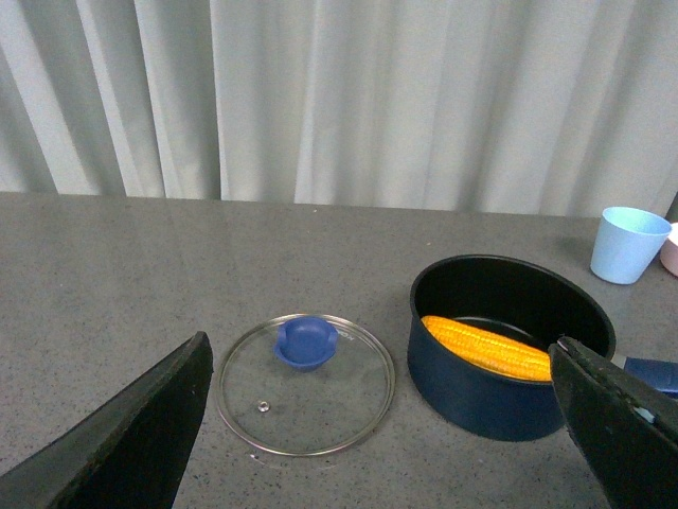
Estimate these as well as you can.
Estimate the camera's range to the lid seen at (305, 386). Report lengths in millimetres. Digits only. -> 397
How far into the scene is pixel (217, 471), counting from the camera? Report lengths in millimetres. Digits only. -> 324
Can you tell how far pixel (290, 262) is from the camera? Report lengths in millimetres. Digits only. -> 582
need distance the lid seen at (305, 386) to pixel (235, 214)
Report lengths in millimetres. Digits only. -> 394
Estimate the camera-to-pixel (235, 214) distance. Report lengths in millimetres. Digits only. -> 709
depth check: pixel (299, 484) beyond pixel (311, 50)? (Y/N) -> N
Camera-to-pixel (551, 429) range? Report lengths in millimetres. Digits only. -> 348
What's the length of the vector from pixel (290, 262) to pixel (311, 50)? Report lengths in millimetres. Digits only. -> 295
